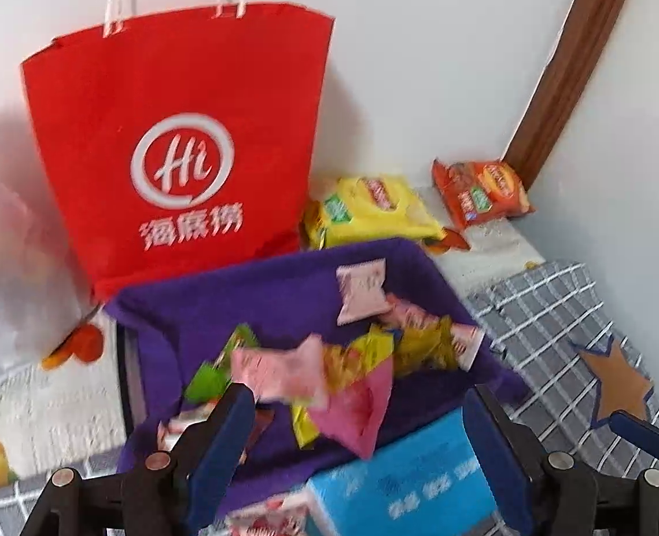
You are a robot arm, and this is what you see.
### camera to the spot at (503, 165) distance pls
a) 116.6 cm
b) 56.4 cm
b

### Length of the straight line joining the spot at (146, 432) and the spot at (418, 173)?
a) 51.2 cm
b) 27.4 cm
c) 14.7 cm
a

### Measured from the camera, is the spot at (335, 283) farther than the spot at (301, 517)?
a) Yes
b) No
a

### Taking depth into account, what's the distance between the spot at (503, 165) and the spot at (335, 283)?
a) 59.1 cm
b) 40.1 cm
b

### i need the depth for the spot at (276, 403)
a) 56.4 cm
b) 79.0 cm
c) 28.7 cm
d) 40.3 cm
c

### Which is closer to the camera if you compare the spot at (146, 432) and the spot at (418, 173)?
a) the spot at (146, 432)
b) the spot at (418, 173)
a

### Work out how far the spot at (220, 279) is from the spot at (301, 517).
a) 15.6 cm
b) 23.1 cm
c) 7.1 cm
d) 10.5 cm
b

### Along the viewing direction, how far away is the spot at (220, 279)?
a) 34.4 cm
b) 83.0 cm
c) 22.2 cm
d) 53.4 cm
a

